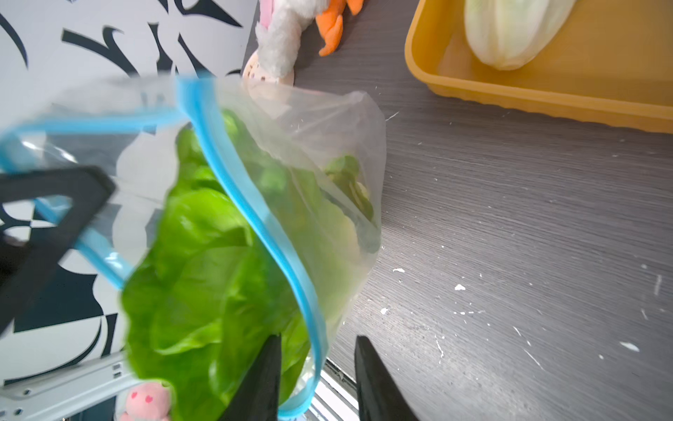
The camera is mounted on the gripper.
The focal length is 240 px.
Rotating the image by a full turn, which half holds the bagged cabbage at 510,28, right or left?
Right
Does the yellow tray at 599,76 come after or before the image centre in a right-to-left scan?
Before
